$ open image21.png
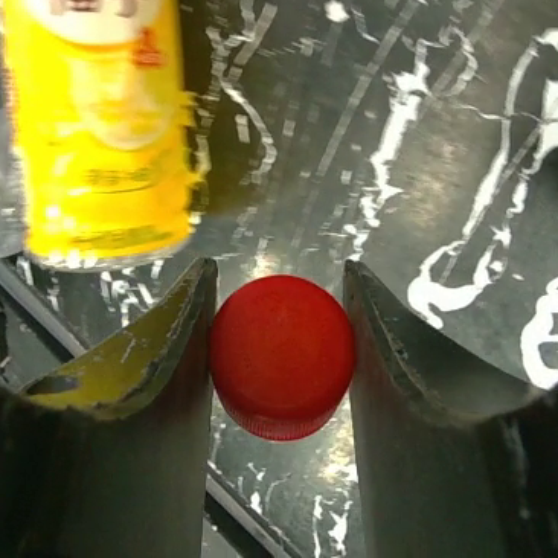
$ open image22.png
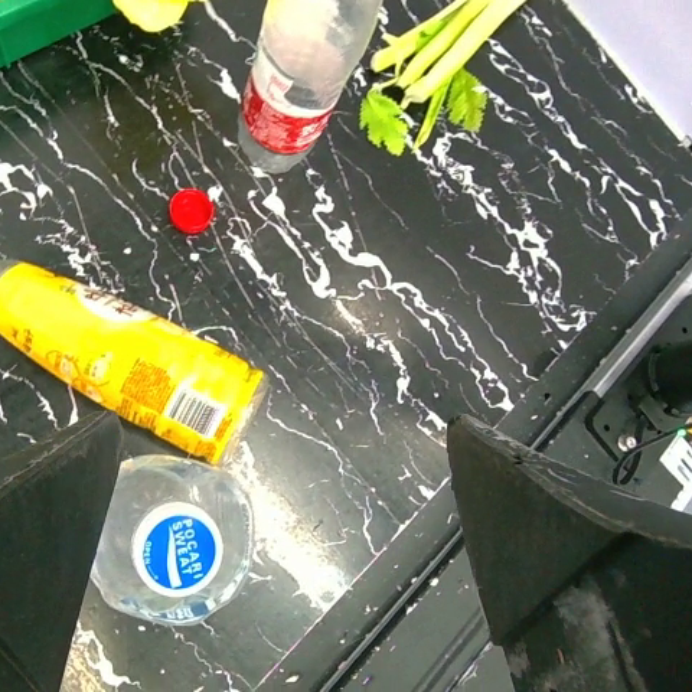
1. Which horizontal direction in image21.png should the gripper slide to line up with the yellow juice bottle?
left
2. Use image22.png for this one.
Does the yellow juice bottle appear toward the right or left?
left
